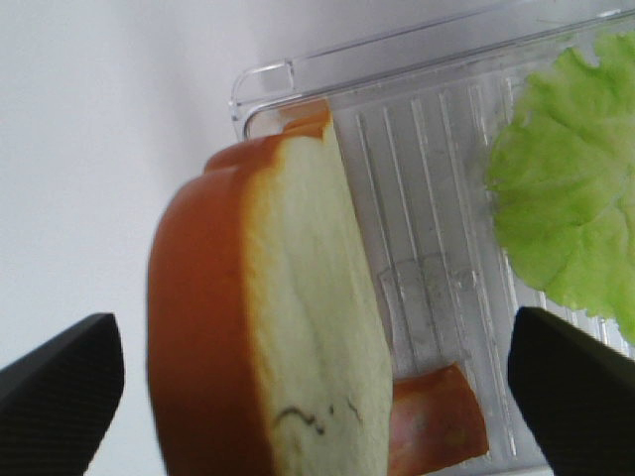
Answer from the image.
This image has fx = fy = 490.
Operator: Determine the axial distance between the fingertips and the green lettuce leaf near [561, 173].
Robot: 2.7 in
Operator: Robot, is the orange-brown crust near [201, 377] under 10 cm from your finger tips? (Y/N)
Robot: Y
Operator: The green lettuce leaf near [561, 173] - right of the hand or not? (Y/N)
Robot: Y
